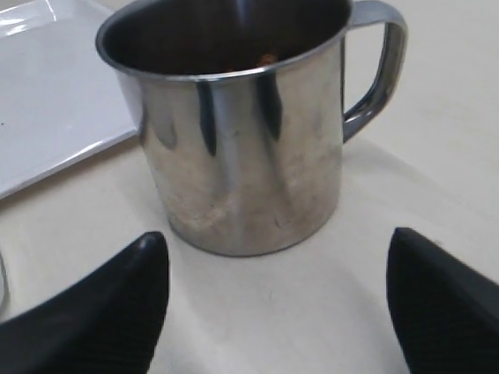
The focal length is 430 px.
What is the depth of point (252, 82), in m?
0.119
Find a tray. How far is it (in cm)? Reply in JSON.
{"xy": [55, 108], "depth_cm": 26.4}
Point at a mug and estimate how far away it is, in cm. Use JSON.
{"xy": [230, 60], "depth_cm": 19.5}
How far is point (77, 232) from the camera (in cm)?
18.8
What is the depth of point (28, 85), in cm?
29.0
